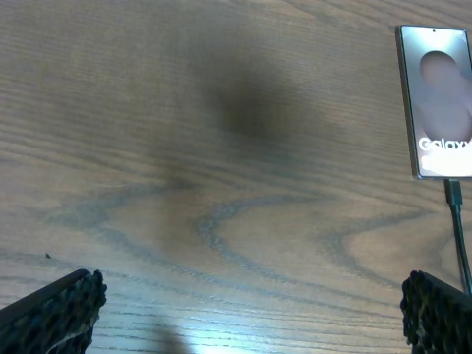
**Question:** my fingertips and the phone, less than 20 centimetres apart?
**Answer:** No

